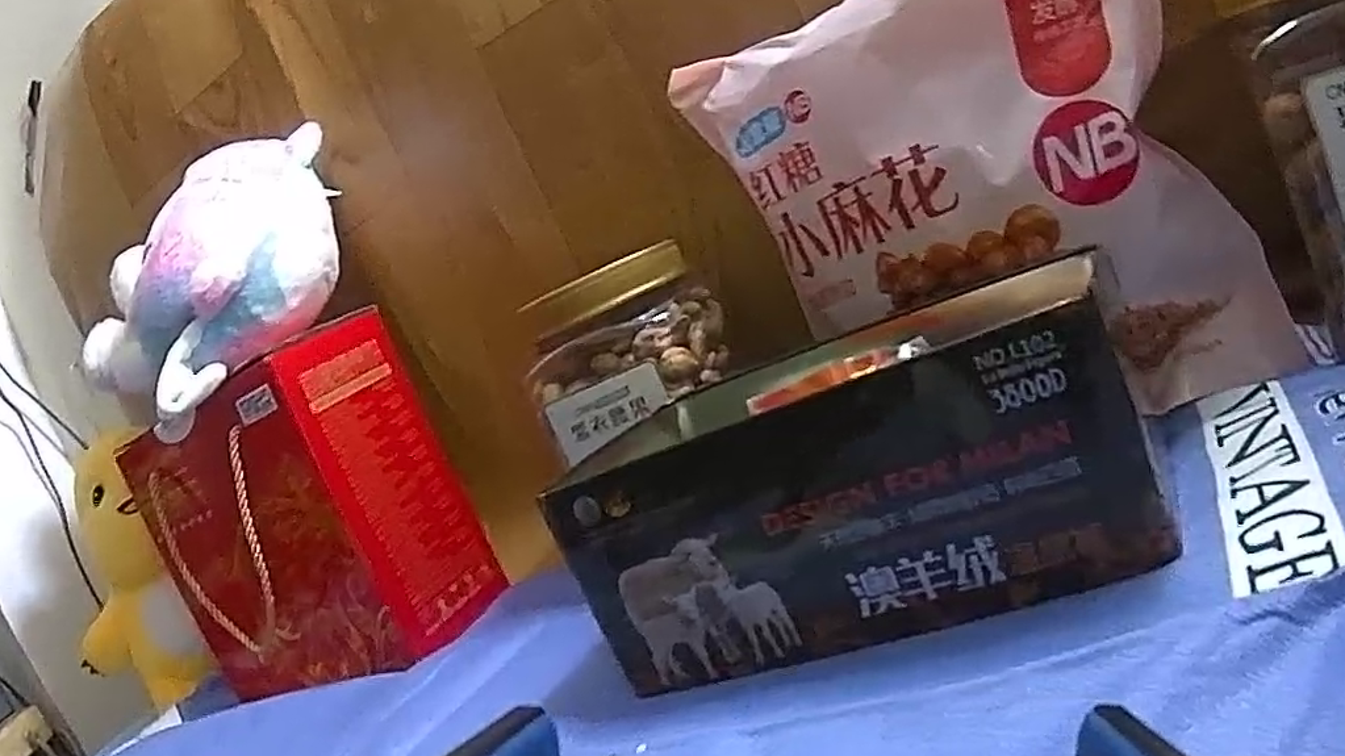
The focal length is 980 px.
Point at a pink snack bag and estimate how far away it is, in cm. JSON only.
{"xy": [944, 134], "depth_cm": 38.1}
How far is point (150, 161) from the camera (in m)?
0.584
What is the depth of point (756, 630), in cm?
32.4
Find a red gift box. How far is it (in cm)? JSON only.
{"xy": [316, 531], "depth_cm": 49.8}
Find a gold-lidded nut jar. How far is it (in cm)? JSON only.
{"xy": [630, 335], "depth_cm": 45.1}
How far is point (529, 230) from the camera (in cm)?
53.7
